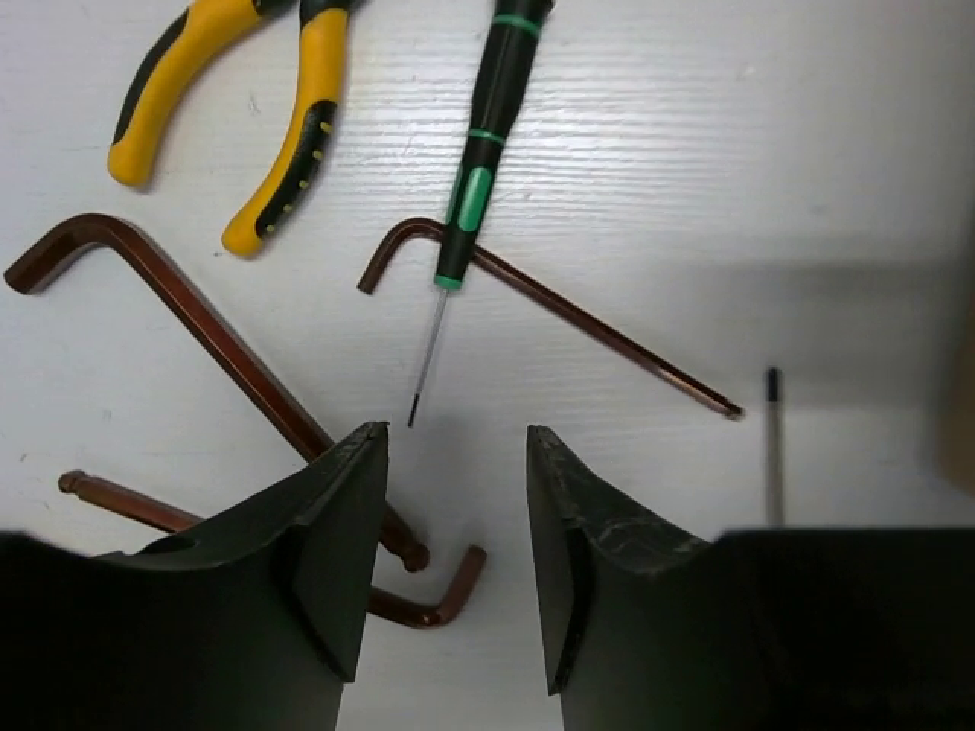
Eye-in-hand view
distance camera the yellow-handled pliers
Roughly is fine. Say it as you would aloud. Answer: one hundred eighty-six millimetres
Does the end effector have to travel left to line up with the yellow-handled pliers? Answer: yes
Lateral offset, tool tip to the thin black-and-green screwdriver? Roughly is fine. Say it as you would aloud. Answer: right by seventeen millimetres
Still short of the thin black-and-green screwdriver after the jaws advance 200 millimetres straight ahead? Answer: no
